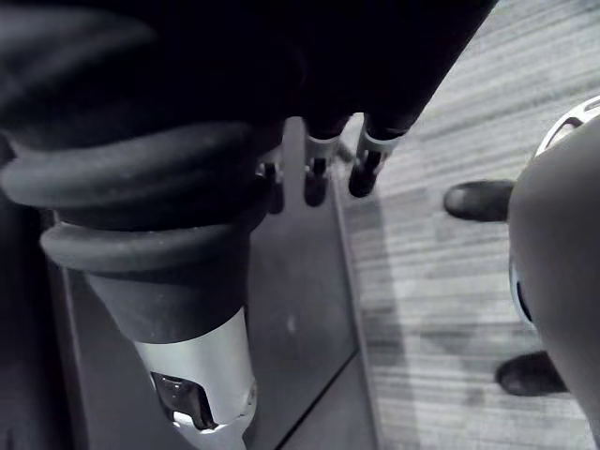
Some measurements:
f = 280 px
Is the point at x=311, y=426 nearer the camera than the point at x=229, y=324, or is it the reverse?
point at x=229, y=324
nearer the camera? the point at x=25, y=382 or the point at x=545, y=96
point at x=25, y=382
Compute the norm of the vector from the point at x=25, y=382 to the point at x=426, y=379. Use mm.
646
I'd like the distance from the camera to the point at x=426, y=379. Use mm.
578
dist the point at x=436, y=329 to the point at x=380, y=394? Use mm.
197
Quick one: depth of the point at x=436, y=329? Use mm.
564
